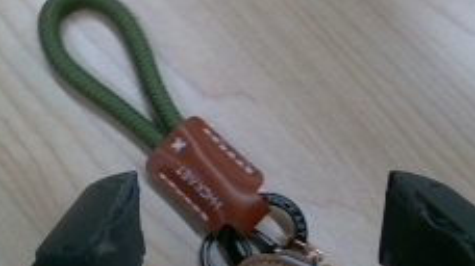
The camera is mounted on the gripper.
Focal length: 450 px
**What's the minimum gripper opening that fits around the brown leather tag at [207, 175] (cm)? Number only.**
2.4

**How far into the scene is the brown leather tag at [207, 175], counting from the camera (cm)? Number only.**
14.1

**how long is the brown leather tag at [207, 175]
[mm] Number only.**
39

